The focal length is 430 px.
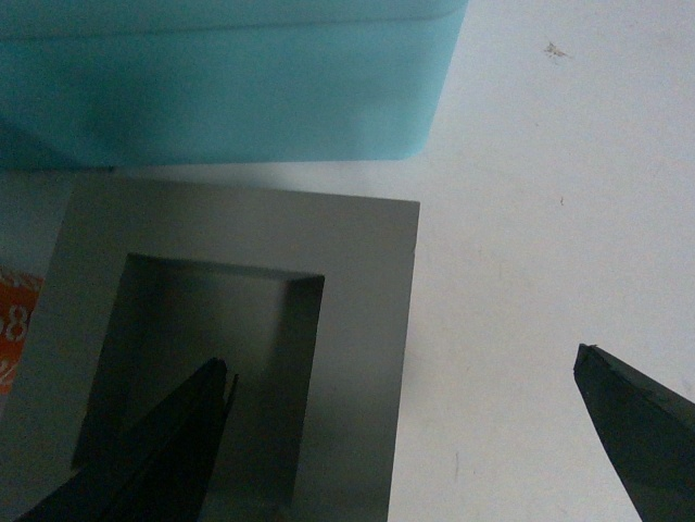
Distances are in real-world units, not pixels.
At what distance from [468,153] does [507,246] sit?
46 mm

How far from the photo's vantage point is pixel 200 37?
4.50 inches

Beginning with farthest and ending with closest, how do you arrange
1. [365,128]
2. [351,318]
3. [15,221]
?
[15,221], [365,128], [351,318]

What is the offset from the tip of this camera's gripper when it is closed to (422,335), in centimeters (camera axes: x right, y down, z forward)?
(2.3, 0.6, 7.8)

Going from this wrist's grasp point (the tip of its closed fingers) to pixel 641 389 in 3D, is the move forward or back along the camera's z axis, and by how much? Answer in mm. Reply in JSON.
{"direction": "back", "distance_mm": 19}

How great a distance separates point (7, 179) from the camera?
214mm

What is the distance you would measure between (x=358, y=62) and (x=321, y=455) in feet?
0.343

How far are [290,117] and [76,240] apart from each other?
8.2 cm

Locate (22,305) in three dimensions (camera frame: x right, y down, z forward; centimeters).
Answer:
(-11.0, 1.3, 14.5)

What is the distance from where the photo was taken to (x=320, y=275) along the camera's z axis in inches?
4.19

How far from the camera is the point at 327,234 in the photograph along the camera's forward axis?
10.8 centimetres

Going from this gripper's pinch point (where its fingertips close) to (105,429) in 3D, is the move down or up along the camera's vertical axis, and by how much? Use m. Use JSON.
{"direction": "down", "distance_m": 0.018}

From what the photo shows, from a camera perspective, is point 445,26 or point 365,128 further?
point 365,128

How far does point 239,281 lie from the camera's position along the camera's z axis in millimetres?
119

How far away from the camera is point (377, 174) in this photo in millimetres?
198

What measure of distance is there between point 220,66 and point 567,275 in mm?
153

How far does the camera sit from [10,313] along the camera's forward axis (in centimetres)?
13.9

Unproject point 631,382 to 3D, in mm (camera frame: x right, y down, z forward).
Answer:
(55, 23, 84)

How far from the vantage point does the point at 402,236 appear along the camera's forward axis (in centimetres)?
10.7

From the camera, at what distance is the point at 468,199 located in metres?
0.191

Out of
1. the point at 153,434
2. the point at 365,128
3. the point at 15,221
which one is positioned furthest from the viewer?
the point at 15,221

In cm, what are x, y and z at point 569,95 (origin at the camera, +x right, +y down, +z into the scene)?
(10.3, -7.9, 19.9)

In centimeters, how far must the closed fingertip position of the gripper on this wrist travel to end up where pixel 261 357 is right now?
3.4

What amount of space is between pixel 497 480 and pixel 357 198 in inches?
4.91

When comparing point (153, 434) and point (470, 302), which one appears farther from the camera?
point (470, 302)

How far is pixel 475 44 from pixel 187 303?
18.4 cm
